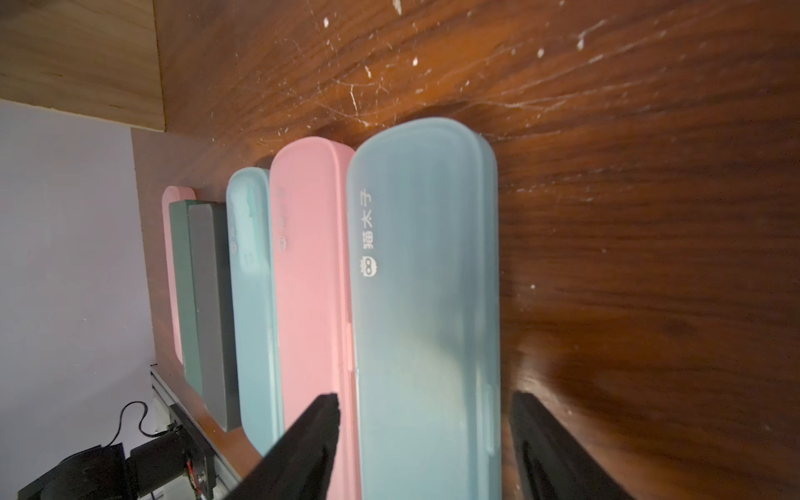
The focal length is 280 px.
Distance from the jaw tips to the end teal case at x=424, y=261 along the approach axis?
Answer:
4.1cm
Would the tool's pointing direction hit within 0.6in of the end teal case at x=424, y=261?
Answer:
Nope
